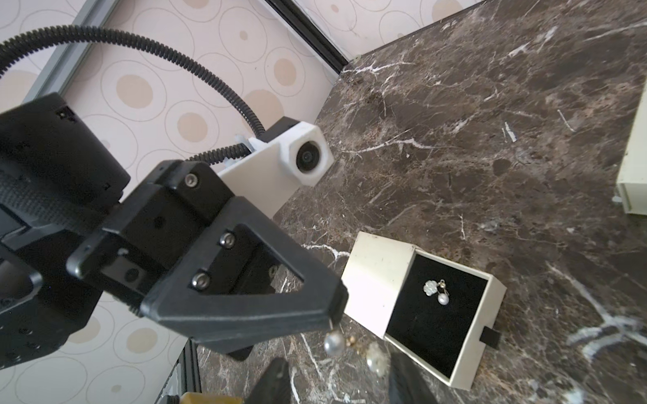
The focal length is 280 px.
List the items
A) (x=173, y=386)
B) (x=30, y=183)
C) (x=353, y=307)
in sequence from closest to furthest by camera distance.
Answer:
(x=30, y=183) < (x=353, y=307) < (x=173, y=386)

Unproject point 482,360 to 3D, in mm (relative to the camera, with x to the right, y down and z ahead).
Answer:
(116, 107, 190)

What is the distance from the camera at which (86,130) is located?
17.2 centimetres

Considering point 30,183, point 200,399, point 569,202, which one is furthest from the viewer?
point 200,399

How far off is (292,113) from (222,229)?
609 millimetres

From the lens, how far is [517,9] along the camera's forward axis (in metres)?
0.315

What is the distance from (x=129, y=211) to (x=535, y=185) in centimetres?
27.3

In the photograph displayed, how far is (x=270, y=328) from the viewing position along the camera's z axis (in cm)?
11.8

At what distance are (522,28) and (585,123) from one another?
0.499ft

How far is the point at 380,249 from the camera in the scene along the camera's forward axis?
0.864ft

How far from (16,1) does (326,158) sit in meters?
0.631

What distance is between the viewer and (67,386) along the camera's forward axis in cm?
59.4

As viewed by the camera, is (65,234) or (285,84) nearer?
(65,234)

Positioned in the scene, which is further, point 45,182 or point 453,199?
point 453,199

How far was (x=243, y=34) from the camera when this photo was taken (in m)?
0.638

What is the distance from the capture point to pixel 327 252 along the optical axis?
1.299 ft

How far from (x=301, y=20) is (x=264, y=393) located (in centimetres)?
73.6

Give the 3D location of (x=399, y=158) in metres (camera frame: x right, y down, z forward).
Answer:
(0.102, -0.054, 0.364)

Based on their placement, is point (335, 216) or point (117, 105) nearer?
point (335, 216)

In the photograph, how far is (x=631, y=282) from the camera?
14.9 cm

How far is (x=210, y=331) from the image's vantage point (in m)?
0.124

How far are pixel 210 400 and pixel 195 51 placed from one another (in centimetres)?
59.6

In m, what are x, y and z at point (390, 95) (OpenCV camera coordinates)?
(0.111, -0.161, 0.451)
